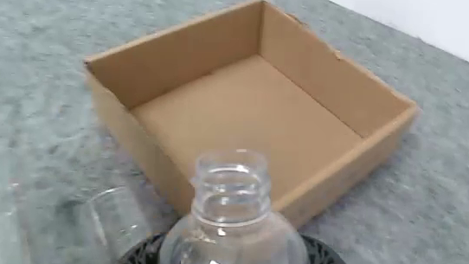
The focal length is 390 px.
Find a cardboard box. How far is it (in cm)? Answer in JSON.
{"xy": [240, 76], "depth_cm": 31.9}
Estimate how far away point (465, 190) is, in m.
0.28
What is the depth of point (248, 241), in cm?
11.0
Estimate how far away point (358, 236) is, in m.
0.25
